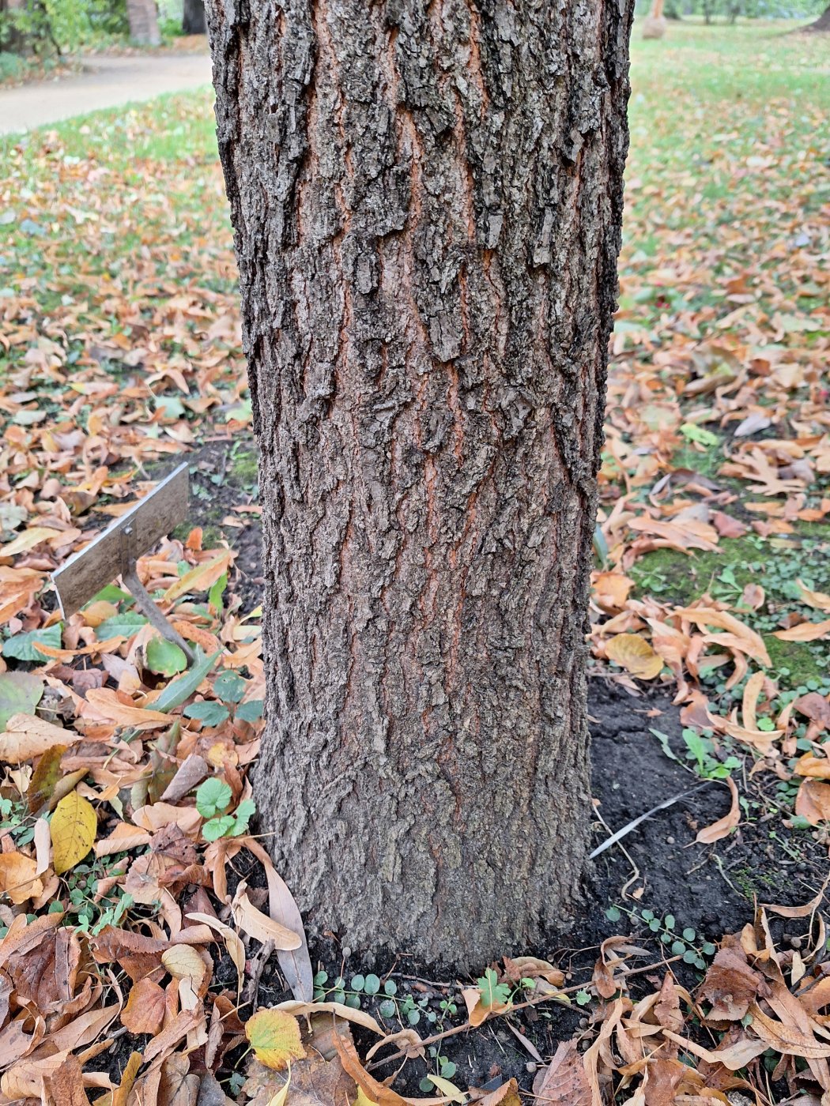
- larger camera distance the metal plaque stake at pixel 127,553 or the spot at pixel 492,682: the metal plaque stake at pixel 127,553
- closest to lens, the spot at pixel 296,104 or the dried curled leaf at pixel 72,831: the spot at pixel 296,104
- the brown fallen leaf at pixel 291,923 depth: 847 mm
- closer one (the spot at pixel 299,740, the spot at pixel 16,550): the spot at pixel 299,740
